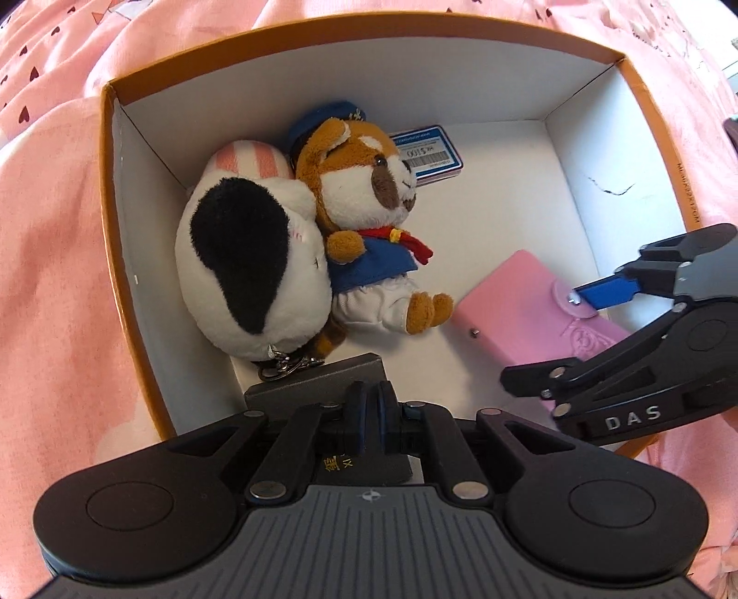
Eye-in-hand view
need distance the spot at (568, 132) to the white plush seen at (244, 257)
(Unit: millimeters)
~265 mm.
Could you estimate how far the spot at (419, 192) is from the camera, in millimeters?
~217 mm.
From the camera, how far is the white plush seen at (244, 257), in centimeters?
~10.7 cm.
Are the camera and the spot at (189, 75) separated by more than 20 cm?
No.
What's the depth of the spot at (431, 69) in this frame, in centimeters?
~14.5 cm.
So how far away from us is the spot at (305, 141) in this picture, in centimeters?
~15.5 cm.
